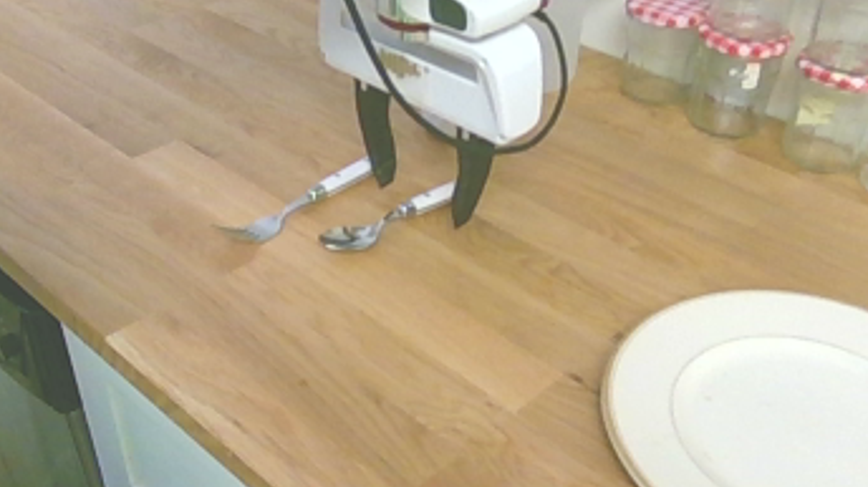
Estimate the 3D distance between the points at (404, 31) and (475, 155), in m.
0.103
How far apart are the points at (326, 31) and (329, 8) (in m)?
0.021
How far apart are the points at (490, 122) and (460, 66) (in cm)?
4.3
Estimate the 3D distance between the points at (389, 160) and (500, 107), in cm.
17.2
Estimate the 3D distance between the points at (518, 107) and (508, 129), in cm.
1.6
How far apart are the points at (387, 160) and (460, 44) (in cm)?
17.6
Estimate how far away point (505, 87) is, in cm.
64.9
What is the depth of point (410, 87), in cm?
72.2
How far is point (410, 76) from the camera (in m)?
0.717
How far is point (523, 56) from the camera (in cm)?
65.2
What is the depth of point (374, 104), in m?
0.776
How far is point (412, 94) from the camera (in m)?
0.724
